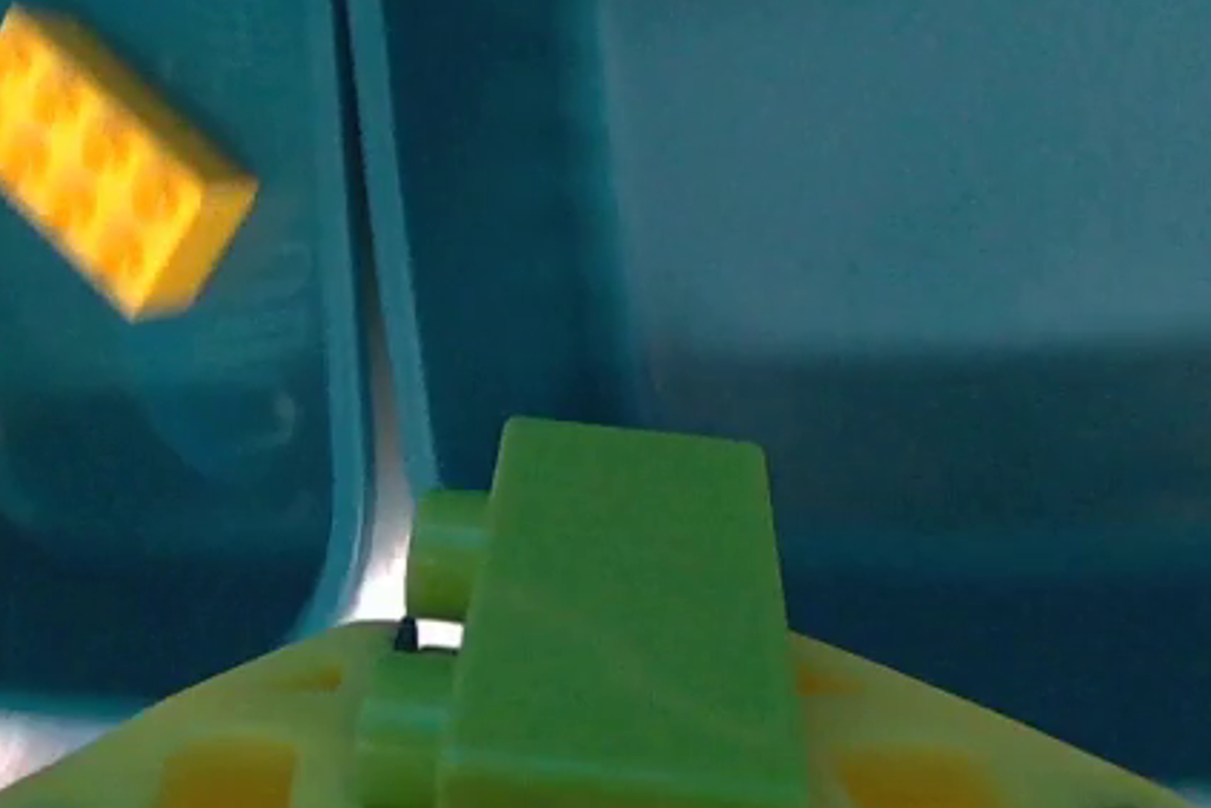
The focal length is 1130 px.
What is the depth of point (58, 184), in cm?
23.7
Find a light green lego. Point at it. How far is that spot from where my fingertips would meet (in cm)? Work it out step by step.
Where the fingertips would meet: at (576, 688), depth ≈ 9.3 cm
Light green lego: at (602, 760), depth ≈ 6.0 cm
Ahead = object depth − fingertip depth = 6.0 − 9.3 = -3.3 cm
Right of the fingertips ≈ 0.1 cm
Down from the fingertips ≈ -0.9 cm
Straight-line distance = √(ahead² + right² + down²) = √((-3.3)² + 0.1² + (-0.9)²) = 3.4 cm
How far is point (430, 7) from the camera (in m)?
0.17
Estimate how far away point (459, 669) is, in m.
0.07
